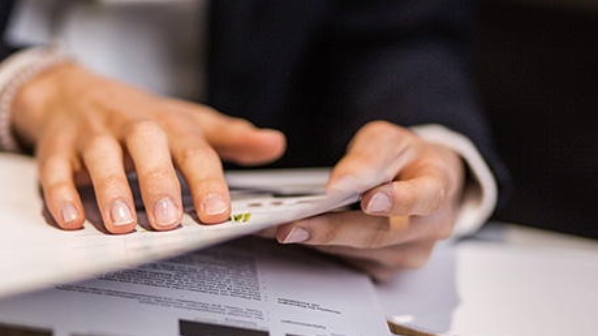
Of the pair the dark gray swatch at x=5, y=332 and the white shirt cuff at x=473, y=185, the one farther out is the white shirt cuff.
Along the camera's viewing axis, the surface at x=588, y=272 is 495 millimetres out.
The white shirt cuff at x=473, y=185 and the surface at x=588, y=272 are 83 millimetres apart.
In camera coordinates, the surface at x=59, y=294 has a depth of 370 millimetres.
From the camera, the surface at x=485, y=192 is more distant than the surface at x=143, y=335 by 172 millimetres.
